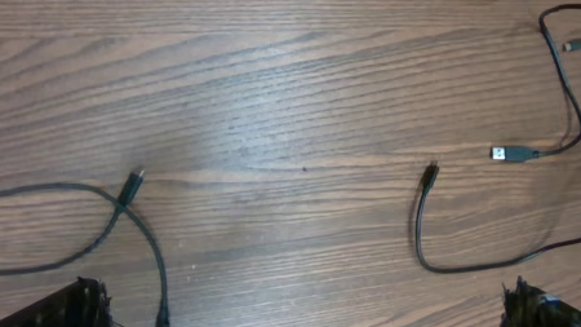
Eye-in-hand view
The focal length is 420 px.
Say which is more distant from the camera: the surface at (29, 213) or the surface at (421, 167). the surface at (421, 167)
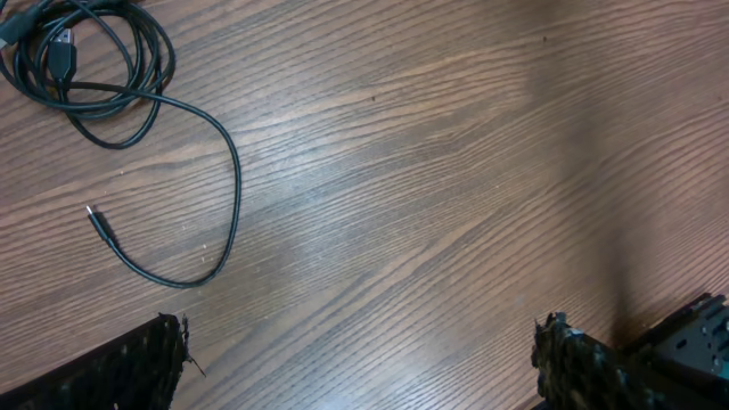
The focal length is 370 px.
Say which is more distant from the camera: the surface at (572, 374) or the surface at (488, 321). the surface at (488, 321)
